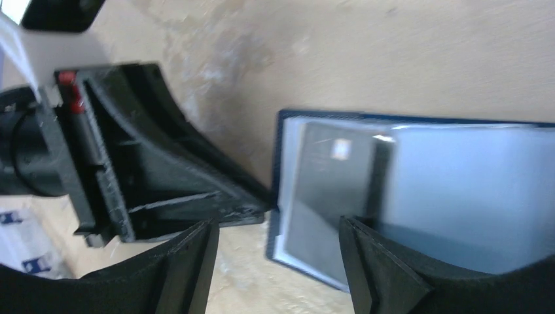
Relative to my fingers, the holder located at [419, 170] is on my right.
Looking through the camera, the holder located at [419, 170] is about 5 inches away.
